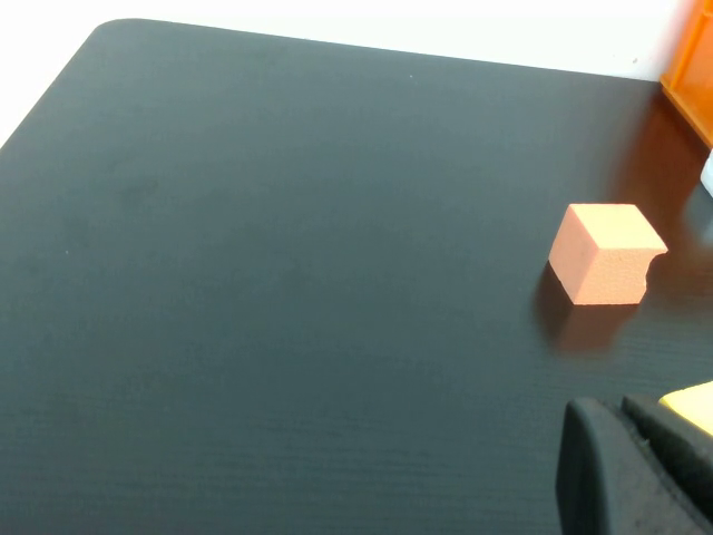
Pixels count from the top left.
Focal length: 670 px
Checking the small orange cube against the holder, the farther from the camera turns out to be the holder.
For the small orange cube, the width is two inches.
Between the holder @ [693, 74] and the small orange cube @ [605, 252], the distance is twelve inches.
